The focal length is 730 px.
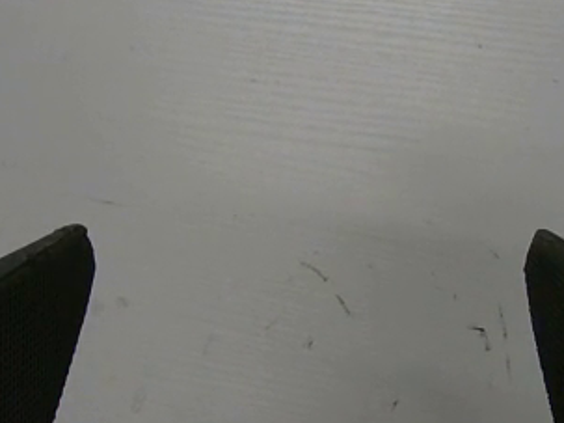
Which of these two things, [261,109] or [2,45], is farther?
[2,45]

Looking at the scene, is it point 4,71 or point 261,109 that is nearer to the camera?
point 261,109

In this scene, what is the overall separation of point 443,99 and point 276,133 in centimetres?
8.5

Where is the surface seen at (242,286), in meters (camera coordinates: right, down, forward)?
(-0.019, 0.037, 0.378)

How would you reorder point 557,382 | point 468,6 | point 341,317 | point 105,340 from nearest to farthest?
point 557,382
point 468,6
point 341,317
point 105,340

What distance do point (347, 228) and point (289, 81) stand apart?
0.260ft

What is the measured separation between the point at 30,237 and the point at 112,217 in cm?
4.8

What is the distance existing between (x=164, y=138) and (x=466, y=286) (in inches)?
6.69

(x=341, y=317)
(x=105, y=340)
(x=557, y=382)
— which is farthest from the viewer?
(x=105, y=340)

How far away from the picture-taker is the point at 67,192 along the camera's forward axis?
1.291 ft

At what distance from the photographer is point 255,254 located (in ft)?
1.231

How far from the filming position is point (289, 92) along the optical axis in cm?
36.6

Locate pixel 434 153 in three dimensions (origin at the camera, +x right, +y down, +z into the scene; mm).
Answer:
(75, -29, 354)

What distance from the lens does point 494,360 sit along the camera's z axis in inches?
13.98

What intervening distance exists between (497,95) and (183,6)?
16.6cm

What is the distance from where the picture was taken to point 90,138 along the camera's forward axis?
389 mm

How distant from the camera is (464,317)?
0.357 metres

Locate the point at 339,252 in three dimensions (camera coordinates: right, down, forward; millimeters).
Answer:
(29, 20, 367)

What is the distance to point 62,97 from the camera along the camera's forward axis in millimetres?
391

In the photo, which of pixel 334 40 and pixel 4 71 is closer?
pixel 334 40

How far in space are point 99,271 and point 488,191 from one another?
0.205 m

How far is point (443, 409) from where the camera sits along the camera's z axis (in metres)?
0.362

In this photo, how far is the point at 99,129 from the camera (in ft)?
1.271
